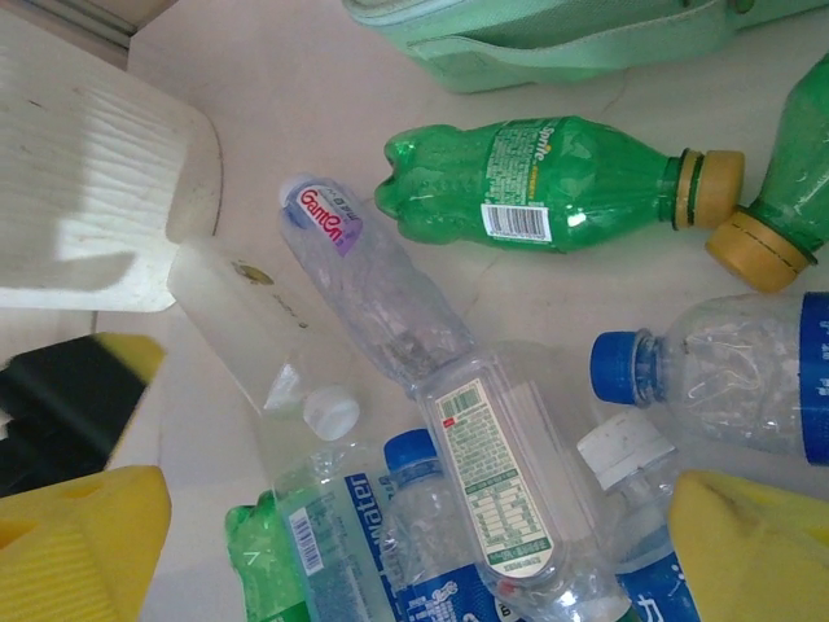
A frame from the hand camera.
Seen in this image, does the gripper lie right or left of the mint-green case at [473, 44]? left
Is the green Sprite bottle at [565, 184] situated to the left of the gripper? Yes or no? No
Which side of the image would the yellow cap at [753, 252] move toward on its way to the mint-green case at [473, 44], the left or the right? left
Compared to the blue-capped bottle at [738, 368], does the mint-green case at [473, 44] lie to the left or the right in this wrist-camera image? left
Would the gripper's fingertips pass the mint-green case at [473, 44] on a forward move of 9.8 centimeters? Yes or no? No
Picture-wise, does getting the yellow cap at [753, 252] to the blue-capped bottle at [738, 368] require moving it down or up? down
